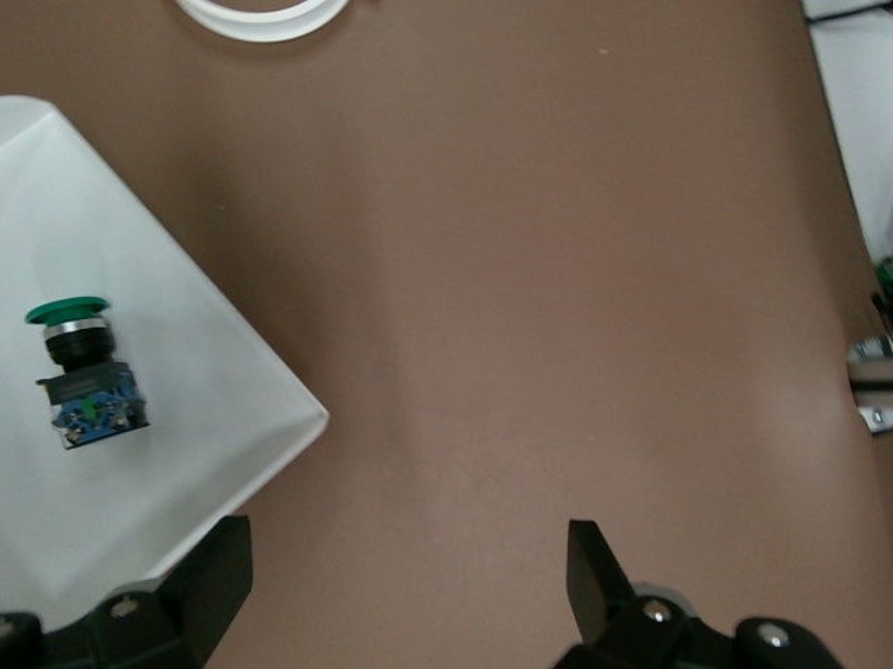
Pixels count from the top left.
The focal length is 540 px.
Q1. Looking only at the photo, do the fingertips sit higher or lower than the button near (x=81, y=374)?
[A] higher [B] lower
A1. B

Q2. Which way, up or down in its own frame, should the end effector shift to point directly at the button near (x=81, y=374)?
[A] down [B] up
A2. B

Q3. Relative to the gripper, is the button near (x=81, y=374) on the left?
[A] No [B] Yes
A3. B

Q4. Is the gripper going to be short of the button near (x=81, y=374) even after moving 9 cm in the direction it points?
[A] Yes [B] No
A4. A

